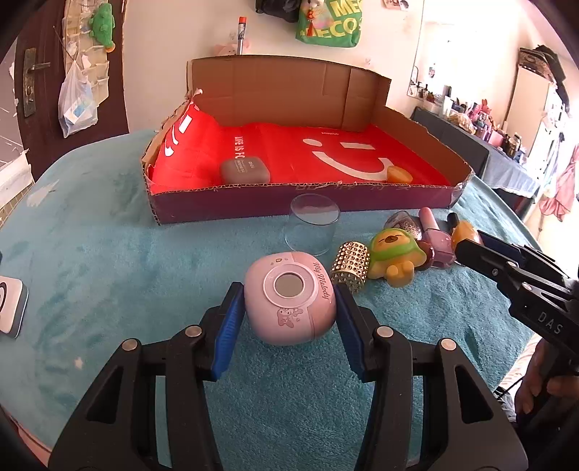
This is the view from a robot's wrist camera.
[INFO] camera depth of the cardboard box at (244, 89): 32 cm
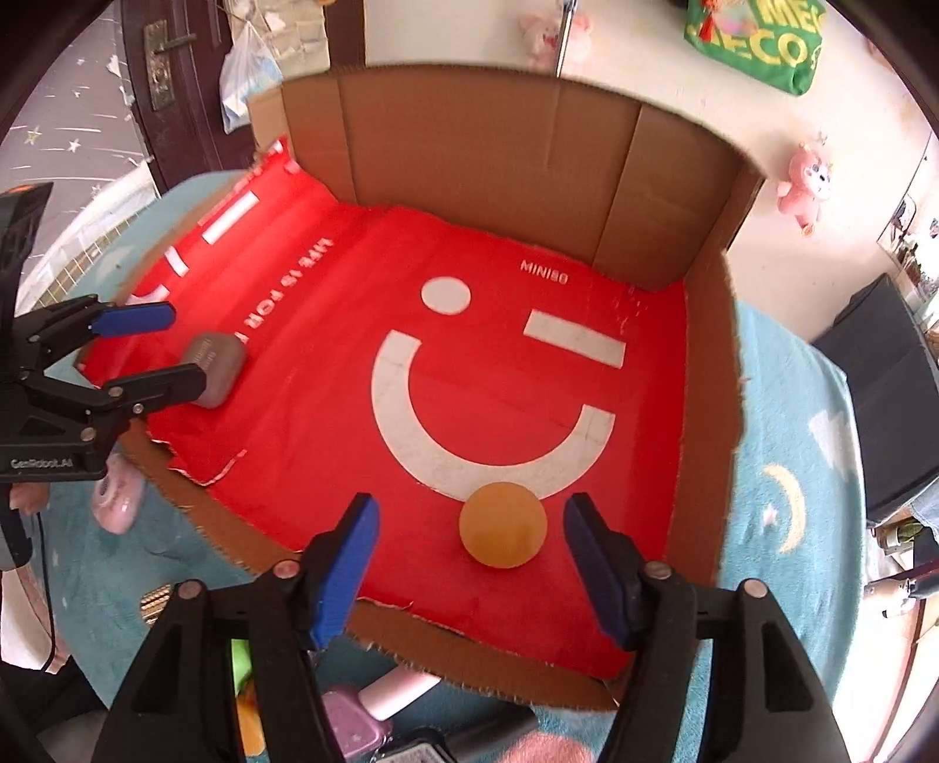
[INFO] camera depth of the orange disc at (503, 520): 14 cm
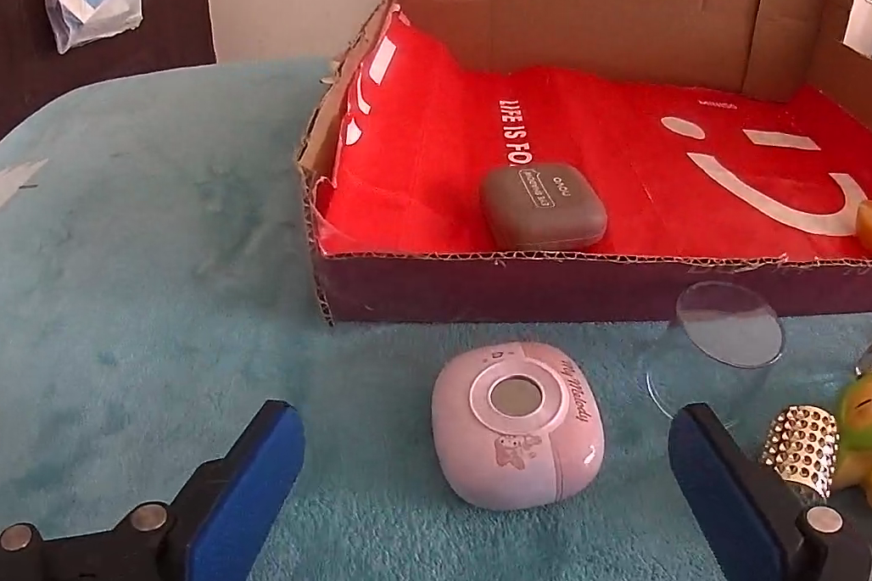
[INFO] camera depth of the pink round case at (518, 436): 13 cm
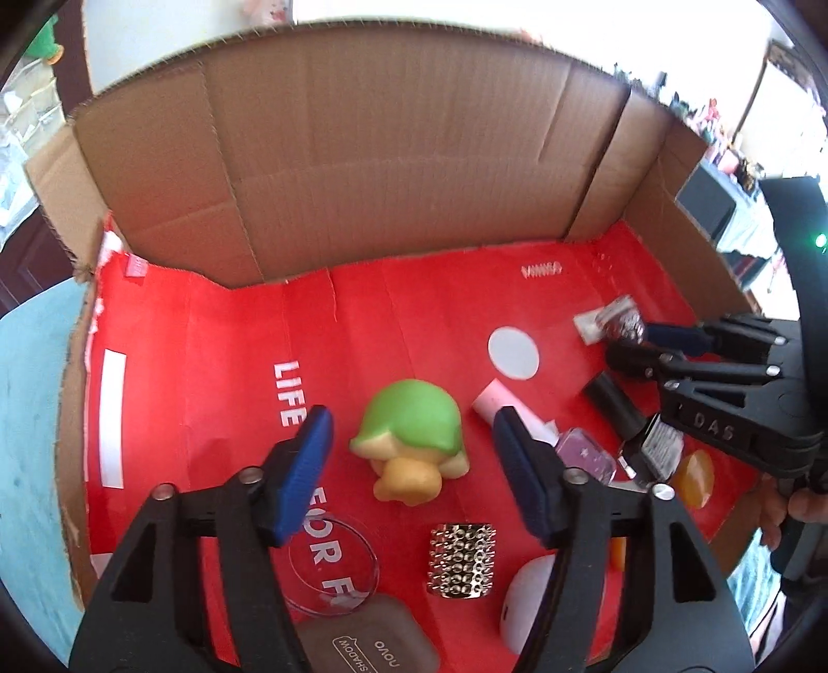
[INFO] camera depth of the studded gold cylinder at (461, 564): 9 cm
